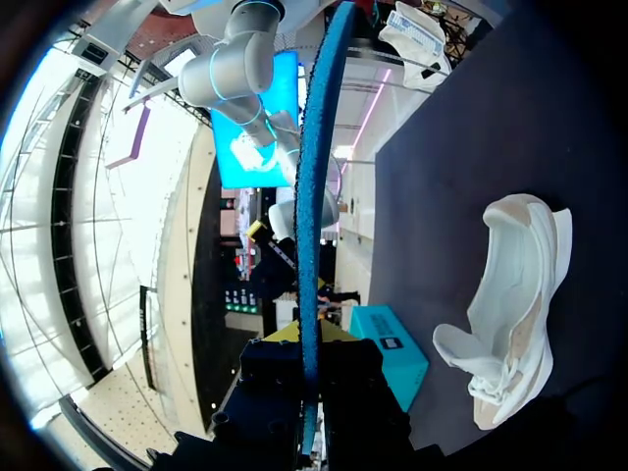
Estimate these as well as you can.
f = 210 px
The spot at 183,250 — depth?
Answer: 5.08 meters
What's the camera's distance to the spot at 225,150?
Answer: 1.37 meters
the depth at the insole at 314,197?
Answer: 0.05 meters
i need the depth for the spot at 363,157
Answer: 4.27 meters
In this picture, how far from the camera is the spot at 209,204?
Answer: 5.84 meters
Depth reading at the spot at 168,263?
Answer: 4.88 meters
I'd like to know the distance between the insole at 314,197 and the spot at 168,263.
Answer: 6.37 meters
